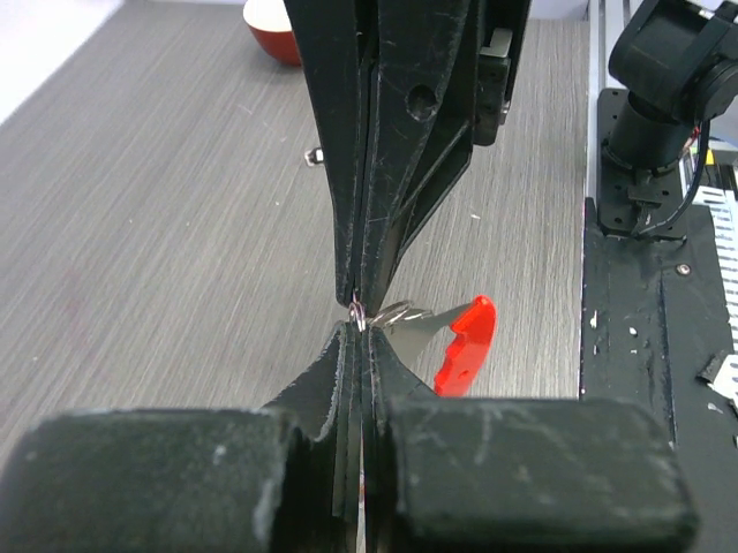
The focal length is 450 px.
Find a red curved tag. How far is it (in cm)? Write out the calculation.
Position in the image: (467, 351)
Edge pixels: (452, 343), (486, 353)
Size in the image = sqrt((486 - 452)^2 + (353 - 343)^2) = 35 px
Physical size: about 1.7 cm
Depth = focal length * physical size / size in the image = 450 * 1.7 / 35 = 21.9 cm
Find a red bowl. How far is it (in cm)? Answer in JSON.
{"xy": [265, 16], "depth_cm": 56.4}
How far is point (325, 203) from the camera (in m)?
0.446
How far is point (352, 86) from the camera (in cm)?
12.7
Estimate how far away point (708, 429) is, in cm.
30.2
